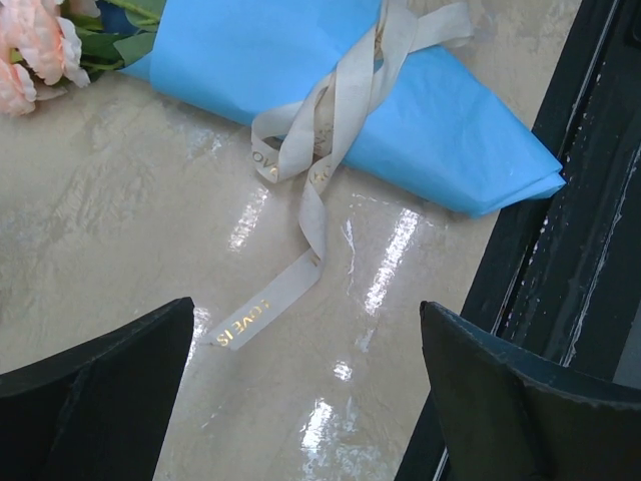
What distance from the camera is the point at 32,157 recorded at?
0.312 m

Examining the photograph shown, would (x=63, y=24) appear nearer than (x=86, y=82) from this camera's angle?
Yes

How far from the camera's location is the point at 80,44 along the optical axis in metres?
0.269

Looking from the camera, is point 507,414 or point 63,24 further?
point 63,24

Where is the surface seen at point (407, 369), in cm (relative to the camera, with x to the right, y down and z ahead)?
(6.9, 10.8, 33.4)

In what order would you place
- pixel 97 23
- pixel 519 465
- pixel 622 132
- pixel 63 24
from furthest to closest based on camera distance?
pixel 622 132 > pixel 97 23 > pixel 63 24 > pixel 519 465

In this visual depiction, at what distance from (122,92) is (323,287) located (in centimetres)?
23.4

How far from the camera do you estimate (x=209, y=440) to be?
0.310 m

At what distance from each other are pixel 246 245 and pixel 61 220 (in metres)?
0.149

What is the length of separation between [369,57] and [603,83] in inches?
10.37

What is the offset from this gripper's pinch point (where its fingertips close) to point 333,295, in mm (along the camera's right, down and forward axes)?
(13, 19, 184)

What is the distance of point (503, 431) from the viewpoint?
81 millimetres

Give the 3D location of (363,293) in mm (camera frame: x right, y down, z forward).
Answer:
(31, 42, 335)

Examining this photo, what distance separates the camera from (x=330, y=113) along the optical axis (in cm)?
27.6

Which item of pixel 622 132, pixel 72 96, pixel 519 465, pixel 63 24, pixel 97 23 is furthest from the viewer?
pixel 622 132

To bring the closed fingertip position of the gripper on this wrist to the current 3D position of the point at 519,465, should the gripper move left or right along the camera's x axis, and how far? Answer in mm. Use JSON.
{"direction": "right", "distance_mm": 45}

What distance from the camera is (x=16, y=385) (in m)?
0.070

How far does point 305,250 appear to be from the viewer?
1.091 feet

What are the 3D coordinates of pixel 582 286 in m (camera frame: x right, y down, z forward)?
(0.232, 0.039, 0.352)

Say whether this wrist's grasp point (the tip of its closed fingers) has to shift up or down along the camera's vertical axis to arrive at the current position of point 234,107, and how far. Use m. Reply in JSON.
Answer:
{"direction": "up", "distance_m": 0.126}

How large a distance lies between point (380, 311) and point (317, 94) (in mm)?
181

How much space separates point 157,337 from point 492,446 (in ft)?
0.305

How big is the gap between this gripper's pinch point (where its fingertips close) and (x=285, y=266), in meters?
0.183

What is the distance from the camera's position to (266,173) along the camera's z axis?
31.3 centimetres

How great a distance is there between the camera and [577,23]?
0.381m

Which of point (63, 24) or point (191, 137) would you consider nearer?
point (63, 24)

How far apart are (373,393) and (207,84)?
27.7cm
